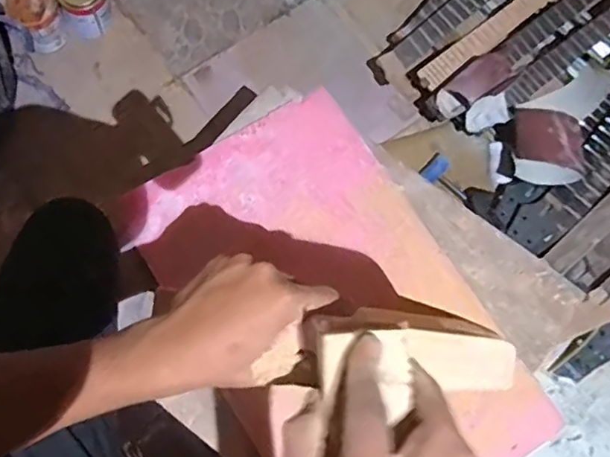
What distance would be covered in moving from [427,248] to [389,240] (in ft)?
0.165

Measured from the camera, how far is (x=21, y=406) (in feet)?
1.191

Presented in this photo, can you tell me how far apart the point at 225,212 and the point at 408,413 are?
0.443 meters

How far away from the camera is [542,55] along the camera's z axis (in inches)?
48.94

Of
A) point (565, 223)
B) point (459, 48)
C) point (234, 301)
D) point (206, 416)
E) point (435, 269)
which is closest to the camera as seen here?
point (234, 301)

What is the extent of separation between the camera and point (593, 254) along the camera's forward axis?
1126 mm

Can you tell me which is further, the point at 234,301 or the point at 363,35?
the point at 363,35

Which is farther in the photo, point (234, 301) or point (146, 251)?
point (146, 251)

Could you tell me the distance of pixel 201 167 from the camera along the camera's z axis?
28.51 inches

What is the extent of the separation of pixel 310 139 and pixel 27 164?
68.8 centimetres

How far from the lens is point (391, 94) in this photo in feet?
4.138

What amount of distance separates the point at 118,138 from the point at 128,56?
19.1 centimetres

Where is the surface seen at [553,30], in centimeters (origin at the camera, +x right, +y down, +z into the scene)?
(53.5, -43.3, 126.8)

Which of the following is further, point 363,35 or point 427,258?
point 363,35

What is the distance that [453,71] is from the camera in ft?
3.951

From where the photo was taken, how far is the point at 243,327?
361 mm

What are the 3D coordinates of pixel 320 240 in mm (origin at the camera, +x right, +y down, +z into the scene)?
(18, 16, 723)

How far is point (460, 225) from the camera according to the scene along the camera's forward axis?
0.762m

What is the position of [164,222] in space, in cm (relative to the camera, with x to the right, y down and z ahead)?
(-18.3, -0.8, 69.8)

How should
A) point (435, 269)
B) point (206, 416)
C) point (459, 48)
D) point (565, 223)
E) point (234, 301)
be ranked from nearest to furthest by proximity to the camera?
point (234, 301), point (206, 416), point (435, 269), point (565, 223), point (459, 48)

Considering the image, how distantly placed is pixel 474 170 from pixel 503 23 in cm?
33.6

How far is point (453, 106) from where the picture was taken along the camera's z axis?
1.164 metres

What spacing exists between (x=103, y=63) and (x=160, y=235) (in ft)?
2.200
